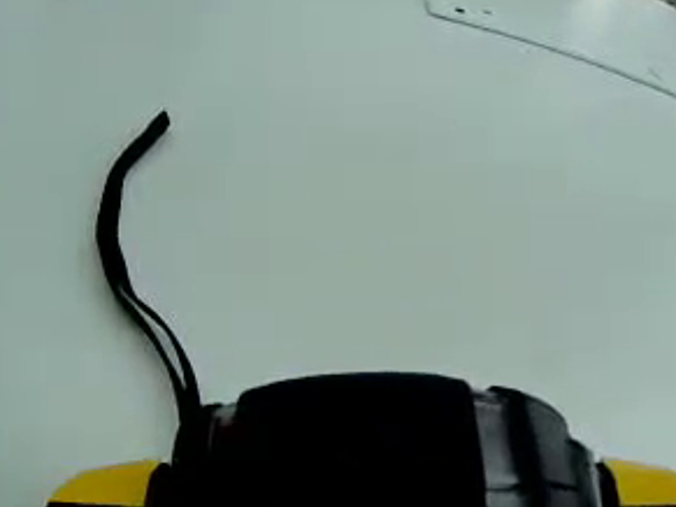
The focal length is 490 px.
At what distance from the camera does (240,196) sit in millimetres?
204

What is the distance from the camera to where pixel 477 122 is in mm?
273

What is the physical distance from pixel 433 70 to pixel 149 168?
0.197 m

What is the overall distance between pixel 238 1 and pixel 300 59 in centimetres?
10.3

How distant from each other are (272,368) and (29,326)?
9.1 centimetres

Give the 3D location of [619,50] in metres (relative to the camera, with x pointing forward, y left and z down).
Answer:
(0.442, -0.305, -0.228)

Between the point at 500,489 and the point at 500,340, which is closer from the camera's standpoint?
the point at 500,489

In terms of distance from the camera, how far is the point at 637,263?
21.8cm

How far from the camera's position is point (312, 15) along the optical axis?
333 mm

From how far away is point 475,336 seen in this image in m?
0.177

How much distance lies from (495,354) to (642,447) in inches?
2.84

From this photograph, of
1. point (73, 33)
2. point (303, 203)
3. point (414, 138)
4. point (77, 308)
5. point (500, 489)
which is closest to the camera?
point (500, 489)

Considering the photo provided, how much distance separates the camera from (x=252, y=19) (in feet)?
1.034

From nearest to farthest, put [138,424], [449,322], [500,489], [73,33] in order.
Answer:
[500,489]
[138,424]
[449,322]
[73,33]

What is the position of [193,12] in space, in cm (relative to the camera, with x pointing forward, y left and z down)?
(31.2, 10.8, -17.0)

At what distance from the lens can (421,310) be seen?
0.593 feet

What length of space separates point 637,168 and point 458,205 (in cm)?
16.0

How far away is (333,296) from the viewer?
17.9 cm

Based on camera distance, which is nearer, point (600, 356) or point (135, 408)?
point (135, 408)

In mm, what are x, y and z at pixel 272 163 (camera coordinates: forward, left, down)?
(219, 30, -40)

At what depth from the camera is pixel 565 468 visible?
66mm

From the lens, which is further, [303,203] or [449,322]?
[303,203]

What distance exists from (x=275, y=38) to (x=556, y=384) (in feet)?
0.868
